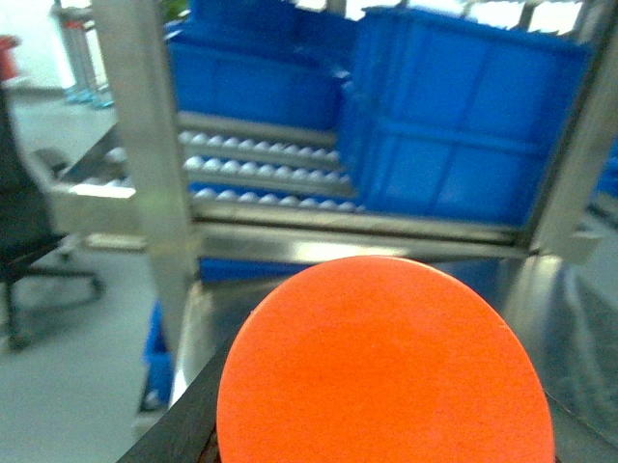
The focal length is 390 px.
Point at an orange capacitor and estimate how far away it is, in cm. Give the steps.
Position in the image: (372, 359)
Edges: (228, 359), (528, 359)
Span in pixels = 528 − 228 = 300 px
True span ≈ 4.9 cm
Depth = focal length × true span ÷ span in pixels = 390 × 4.9 ÷ 300 = 6.4 cm
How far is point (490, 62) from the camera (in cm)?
58.7
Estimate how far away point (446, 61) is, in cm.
58.2
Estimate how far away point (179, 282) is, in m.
0.587
